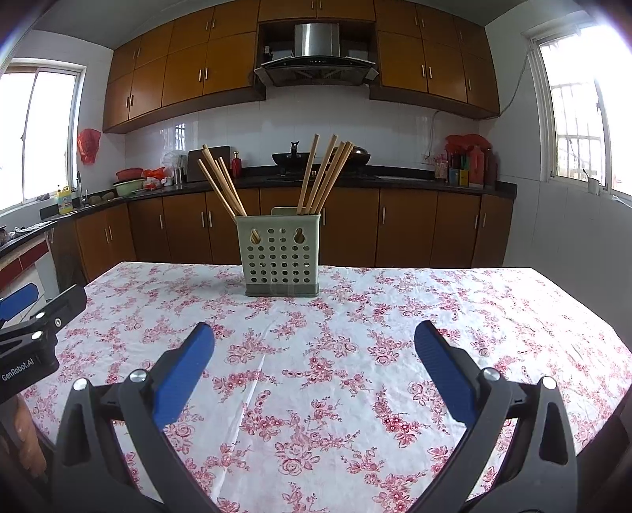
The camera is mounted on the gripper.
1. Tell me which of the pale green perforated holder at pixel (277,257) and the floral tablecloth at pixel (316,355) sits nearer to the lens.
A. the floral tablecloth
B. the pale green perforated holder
A
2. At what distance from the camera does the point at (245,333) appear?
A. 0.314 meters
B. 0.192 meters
A
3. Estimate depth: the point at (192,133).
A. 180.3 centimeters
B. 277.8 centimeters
A
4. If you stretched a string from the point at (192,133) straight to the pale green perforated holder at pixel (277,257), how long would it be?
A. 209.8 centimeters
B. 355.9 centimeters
A
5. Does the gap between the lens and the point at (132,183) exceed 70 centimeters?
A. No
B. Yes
B
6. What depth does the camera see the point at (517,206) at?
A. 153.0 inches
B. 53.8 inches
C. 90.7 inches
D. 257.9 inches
B
